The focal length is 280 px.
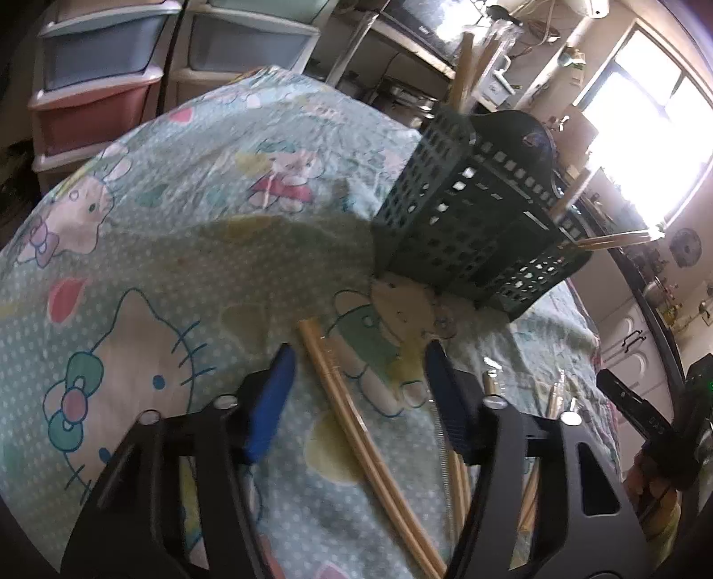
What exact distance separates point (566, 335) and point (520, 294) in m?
0.169

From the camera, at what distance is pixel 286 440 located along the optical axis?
0.105 m

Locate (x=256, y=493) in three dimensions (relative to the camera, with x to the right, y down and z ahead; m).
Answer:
(-0.040, 0.083, 0.083)

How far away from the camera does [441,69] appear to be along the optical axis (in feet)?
2.204

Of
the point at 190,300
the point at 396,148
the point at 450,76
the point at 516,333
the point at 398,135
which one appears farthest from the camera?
the point at 450,76

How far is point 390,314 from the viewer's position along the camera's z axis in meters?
0.180

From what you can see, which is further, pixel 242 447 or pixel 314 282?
pixel 314 282

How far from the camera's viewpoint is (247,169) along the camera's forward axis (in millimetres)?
200

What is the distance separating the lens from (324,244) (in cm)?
18.8

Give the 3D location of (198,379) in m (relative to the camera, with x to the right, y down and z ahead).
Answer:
(-0.069, 0.040, 0.102)

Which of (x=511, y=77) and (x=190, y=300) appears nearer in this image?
(x=190, y=300)

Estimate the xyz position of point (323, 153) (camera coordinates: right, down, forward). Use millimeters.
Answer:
(-36, -146, 271)

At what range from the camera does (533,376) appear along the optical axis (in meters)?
0.218

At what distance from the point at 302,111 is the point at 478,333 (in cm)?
36.0

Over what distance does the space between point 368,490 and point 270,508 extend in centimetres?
4.7

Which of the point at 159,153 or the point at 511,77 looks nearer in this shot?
the point at 159,153

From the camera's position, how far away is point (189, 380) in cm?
9.9

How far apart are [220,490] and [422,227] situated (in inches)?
6.64

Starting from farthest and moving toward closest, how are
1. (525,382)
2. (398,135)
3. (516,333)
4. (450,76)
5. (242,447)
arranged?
(450,76)
(398,135)
(516,333)
(525,382)
(242,447)

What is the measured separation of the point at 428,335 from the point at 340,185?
0.512 ft

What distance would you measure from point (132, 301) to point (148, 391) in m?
0.046

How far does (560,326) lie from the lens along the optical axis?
29.8 centimetres

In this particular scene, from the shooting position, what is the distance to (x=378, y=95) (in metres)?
0.831
